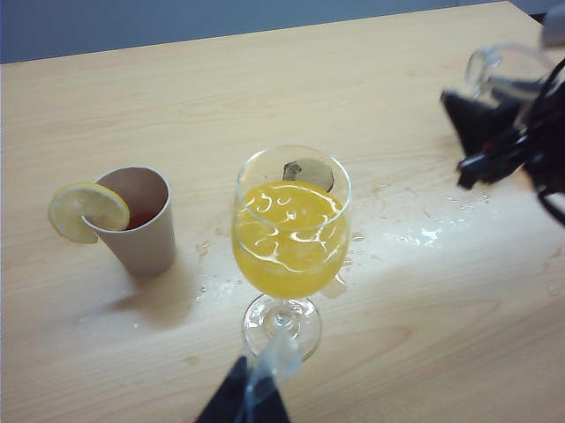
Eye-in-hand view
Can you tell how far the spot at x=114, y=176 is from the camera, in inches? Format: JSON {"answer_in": 14}
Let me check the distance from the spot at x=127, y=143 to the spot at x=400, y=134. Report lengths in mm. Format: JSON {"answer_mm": 367}
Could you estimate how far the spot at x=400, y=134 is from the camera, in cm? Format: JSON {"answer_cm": 56}
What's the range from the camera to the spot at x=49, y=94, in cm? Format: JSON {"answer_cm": 58}
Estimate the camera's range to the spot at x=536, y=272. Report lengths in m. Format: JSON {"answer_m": 0.43}
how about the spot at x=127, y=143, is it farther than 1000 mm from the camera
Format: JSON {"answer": false}
